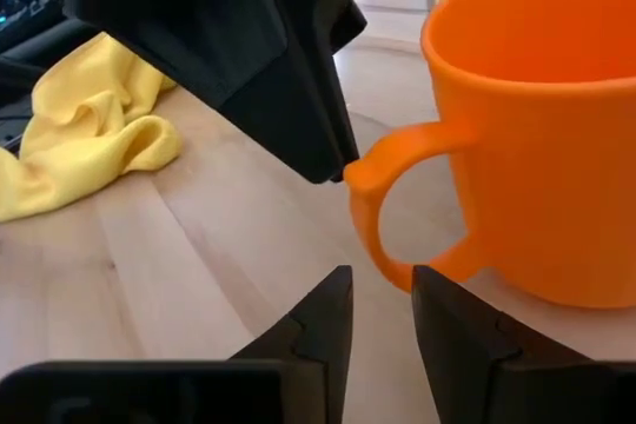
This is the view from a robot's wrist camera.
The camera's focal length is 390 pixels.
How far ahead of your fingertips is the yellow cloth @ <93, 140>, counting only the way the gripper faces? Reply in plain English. The forward distance from the fingertips along the tool axis to the yellow cloth @ <93, 140> is 24.1 cm.
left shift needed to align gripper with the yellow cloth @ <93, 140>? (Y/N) Y
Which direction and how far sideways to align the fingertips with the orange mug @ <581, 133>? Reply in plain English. Measured sideways from the fingers, the position of the orange mug @ <581, 133> is 3.7 cm to the right.
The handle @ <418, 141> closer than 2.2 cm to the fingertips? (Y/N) N
